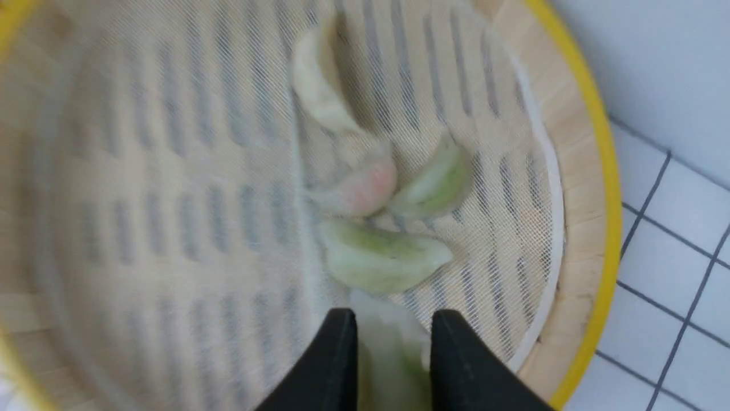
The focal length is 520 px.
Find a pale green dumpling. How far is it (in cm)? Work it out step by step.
Position in the image: (381, 260)
Edge pixels: (325, 250), (434, 271)
Apparent size = √((434 − 325)² + (271 − 250)²) = 111 px
True size ≈ 5.2 cm
Distance from the camera = focal length × true size ÷ apparent size = 520 × 5.2 ÷ 111 = 24.4 cm
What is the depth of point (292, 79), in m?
0.245
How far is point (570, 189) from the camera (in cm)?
24.9
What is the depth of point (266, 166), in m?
0.241
